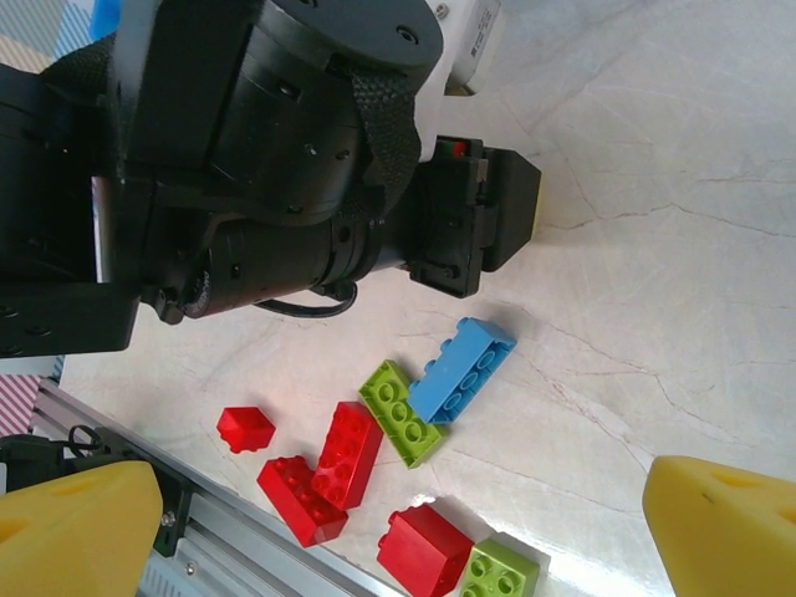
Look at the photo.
<question>To spot the small red brick located at (245, 429) near the end of an edge-to-edge sweep of the photo, should the sweep begin at the right or left edge?
(1) left (2) right</question>
<answer>2</answer>
<question>If you faced the camera, which of your ears, right or left, would be farther from the small red brick located at (245, 429)?
(1) left (2) right</question>
<answer>1</answer>
<question>If the arm was aimed at the small lime green brick located at (498, 576) but stopped at the long red brick located at (350, 454), on which side of its target did it miss, left or right?
(1) right (2) left</question>
<answer>2</answer>
<question>If you index the photo as a matrix with rows counted from the top, does the small lime green brick located at (498, 576) sit in an earlier row than the small red brick located at (245, 429)?
(1) no (2) yes</question>
<answer>1</answer>
<question>To push the small lime green brick located at (498, 576) away from the gripper, which side of it should your hand go on, right or left, as seen from the camera?
(1) left (2) right</question>
<answer>1</answer>
